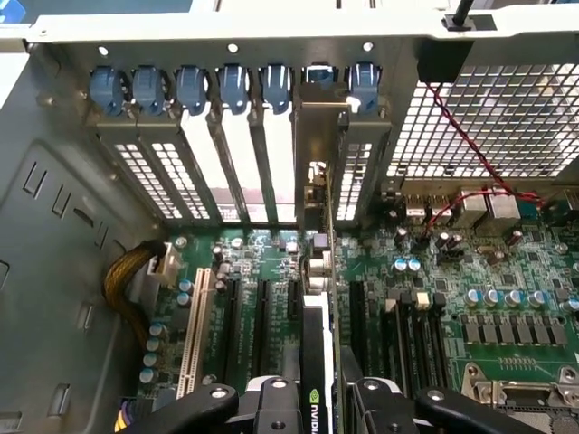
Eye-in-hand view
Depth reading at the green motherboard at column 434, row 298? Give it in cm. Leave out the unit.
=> 21.9
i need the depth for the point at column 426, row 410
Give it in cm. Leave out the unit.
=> 9.7
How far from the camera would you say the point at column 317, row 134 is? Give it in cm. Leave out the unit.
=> 17.4
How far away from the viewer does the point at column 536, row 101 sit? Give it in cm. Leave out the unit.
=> 17.5
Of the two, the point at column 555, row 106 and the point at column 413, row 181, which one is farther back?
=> point at column 413, row 181
